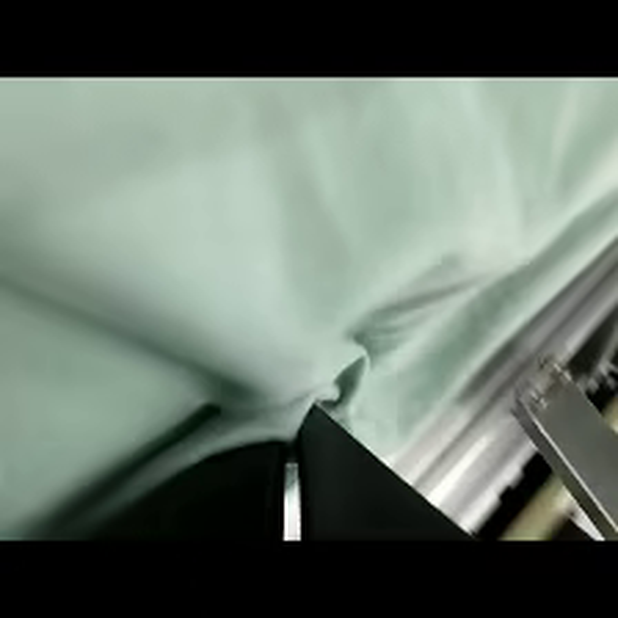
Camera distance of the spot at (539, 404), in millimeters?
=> It's about 333 millimeters away.
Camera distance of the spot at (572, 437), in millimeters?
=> It's about 325 millimeters away.
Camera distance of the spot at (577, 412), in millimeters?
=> It's about 333 millimeters away.
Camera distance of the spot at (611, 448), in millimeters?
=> It's about 324 millimeters away.
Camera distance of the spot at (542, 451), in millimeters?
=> It's about 328 millimeters away.
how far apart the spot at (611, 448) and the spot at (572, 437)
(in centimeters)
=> roughly 1.9 centimeters
